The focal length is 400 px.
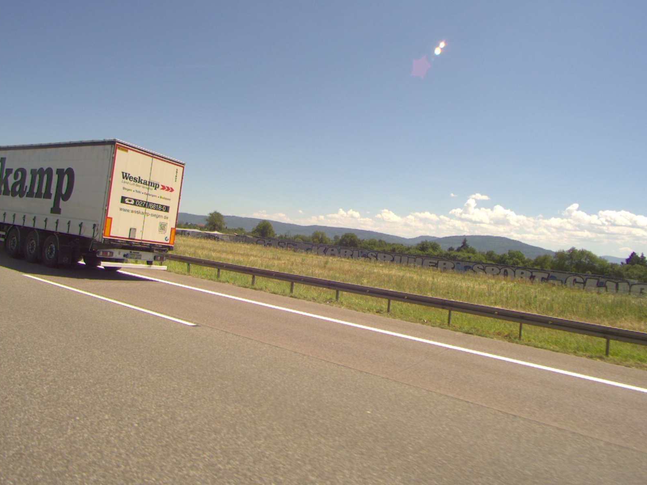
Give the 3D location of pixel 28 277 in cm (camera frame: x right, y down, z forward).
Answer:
(-762, 87, 1012)

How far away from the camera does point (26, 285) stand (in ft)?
29.3

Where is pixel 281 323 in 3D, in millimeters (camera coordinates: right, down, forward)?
(-907, 1701, 8552)

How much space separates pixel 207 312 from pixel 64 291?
10.6 feet

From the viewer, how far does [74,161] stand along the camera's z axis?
12.5 meters

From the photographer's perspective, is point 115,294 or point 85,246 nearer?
point 115,294

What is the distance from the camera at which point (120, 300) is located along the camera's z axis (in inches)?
341

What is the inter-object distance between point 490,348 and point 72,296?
9.27 m

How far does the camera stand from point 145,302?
881cm

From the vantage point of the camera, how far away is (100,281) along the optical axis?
36.9 ft

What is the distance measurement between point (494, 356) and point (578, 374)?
5.01 ft

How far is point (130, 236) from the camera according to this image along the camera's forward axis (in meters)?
11.0

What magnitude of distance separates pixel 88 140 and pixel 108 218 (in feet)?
8.78

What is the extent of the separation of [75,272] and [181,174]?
461 cm

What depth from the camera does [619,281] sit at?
45.8 metres

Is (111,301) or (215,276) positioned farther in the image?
(215,276)

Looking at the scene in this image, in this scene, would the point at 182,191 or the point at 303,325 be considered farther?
the point at 182,191

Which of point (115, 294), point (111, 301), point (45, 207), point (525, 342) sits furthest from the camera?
point (45, 207)

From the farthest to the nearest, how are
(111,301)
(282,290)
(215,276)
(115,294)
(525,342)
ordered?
1. (215,276)
2. (282,290)
3. (525,342)
4. (115,294)
5. (111,301)

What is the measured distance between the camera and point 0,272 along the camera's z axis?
10309 mm

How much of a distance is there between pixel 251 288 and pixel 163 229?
14.3ft

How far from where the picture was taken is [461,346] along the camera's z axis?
29.1 feet

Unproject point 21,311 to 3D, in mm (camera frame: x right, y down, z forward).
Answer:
(-4883, 1082, 6309)
